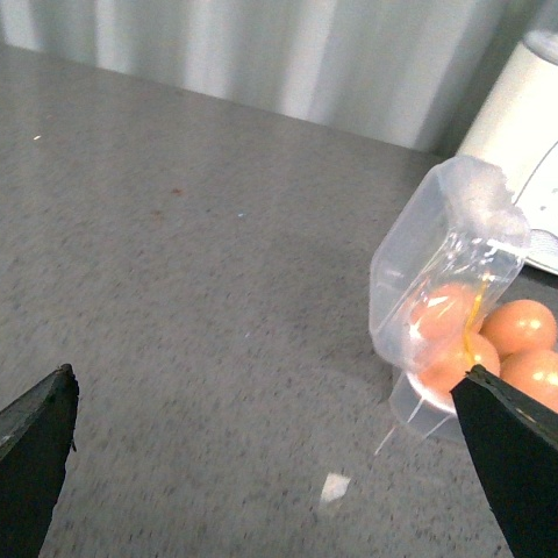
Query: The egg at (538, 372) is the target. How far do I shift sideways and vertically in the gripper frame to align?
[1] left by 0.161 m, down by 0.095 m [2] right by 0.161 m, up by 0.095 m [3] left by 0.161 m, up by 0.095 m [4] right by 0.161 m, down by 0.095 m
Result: [4]
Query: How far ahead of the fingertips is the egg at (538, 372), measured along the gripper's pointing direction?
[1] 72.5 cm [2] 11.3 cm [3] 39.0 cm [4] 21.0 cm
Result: [2]
